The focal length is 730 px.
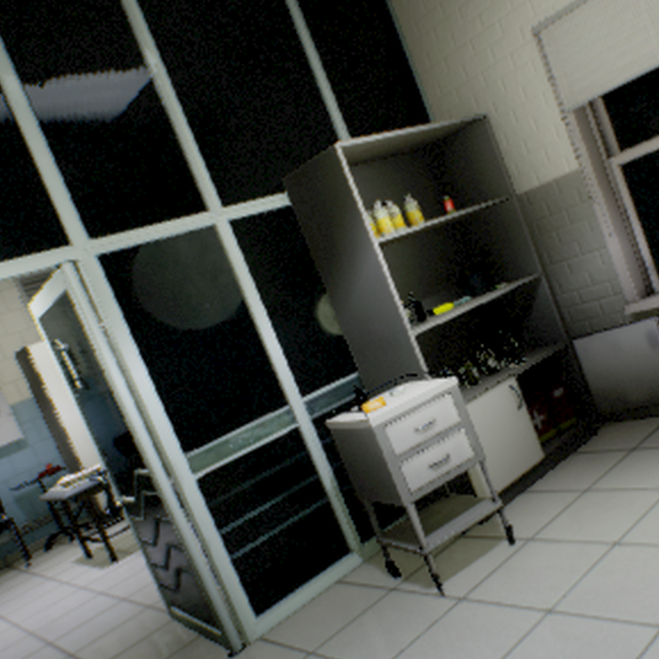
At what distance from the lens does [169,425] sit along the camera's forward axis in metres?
3.62

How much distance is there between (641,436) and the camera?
13.3ft

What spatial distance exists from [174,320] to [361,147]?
1.32 metres

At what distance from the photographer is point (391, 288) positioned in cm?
374

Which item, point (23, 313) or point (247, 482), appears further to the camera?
point (23, 313)

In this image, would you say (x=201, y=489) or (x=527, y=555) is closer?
(x=527, y=555)

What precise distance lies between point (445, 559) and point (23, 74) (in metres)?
3.01

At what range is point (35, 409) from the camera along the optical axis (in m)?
8.91

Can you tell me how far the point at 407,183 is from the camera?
15.2 ft

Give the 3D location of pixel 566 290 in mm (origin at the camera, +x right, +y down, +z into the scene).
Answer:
(1547, -246, 4534)

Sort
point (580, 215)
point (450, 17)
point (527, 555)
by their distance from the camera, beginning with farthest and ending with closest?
point (450, 17) > point (580, 215) > point (527, 555)

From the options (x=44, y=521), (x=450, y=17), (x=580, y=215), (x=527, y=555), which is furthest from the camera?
(x=44, y=521)

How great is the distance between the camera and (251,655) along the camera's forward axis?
347 cm

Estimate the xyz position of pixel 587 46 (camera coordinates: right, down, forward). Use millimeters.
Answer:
(1420, -1540, 3849)

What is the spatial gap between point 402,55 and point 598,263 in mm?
1938

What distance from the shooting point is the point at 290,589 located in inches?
150

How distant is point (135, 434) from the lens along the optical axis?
3536 millimetres

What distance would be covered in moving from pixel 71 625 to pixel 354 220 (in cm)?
346

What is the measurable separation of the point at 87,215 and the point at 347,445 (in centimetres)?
162

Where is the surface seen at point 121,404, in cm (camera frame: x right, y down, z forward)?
(-92, 35, 354)

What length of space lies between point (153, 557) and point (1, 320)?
18.0ft

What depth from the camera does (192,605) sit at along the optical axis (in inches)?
157
